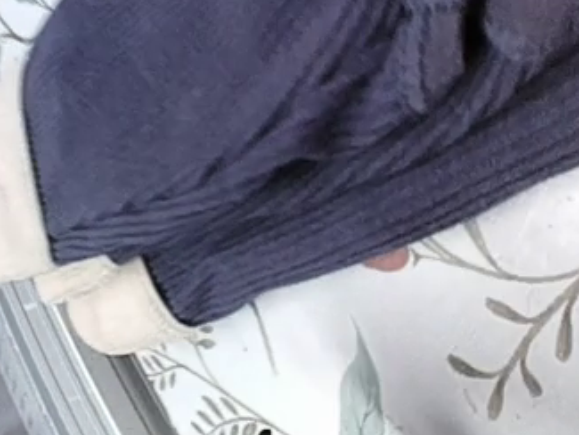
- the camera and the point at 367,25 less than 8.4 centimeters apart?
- yes
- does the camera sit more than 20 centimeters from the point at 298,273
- no
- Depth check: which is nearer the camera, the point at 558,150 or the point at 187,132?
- The closer one is the point at 558,150.
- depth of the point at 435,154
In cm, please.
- 7.9 centimeters.
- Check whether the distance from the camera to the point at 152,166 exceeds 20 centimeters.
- no
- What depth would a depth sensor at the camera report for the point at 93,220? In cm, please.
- That's 11.3 centimeters.
